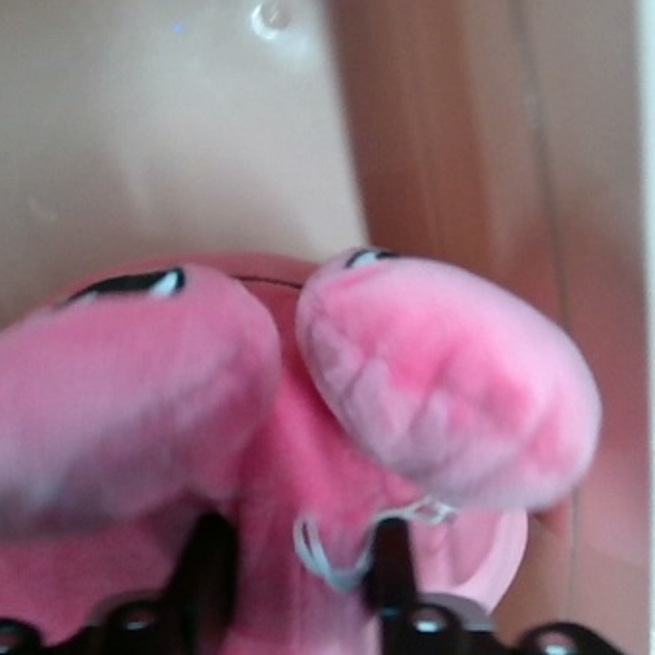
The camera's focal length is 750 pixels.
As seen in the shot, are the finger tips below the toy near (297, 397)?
yes
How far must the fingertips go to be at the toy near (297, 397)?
4 cm
